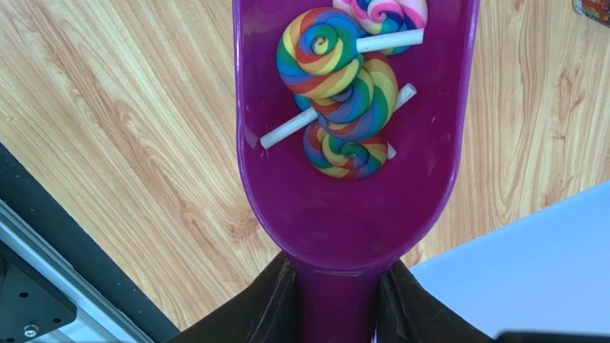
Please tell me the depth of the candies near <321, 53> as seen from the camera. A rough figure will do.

Looks like 11 cm.

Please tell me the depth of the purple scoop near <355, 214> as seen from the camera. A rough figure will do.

Looks like 12 cm.

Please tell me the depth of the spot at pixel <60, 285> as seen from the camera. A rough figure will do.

Looks like 38 cm.

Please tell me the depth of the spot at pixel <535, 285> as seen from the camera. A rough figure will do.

Looks like 52 cm.

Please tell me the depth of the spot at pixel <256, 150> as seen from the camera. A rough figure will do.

Looks like 12 cm.

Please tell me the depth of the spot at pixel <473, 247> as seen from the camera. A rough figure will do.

Looks like 57 cm.

